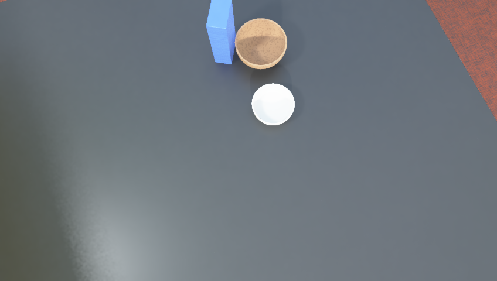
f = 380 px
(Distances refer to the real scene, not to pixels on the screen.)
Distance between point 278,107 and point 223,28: 22cm
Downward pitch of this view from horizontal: 78 deg
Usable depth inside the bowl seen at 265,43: 6cm
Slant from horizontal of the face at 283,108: 0 deg
